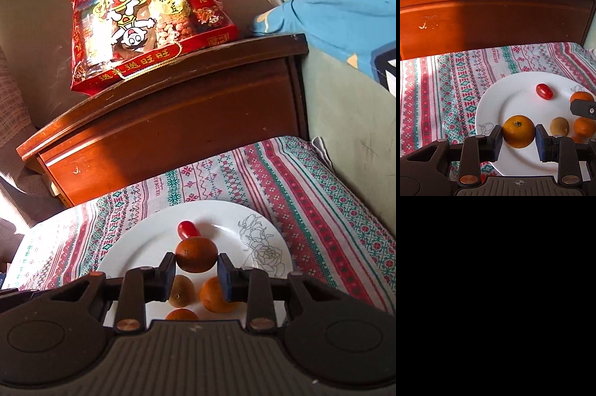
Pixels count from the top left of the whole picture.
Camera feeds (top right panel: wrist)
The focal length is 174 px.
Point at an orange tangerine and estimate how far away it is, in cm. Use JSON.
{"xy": [518, 131], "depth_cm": 13.7}
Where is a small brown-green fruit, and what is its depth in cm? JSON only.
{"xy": [559, 126], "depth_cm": 21.7}
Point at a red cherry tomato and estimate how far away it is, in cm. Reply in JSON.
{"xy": [544, 91], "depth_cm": 26.8}
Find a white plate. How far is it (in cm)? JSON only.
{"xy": [520, 161], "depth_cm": 19.0}
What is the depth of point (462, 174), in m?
0.063
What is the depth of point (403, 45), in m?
0.276
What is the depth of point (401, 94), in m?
0.239
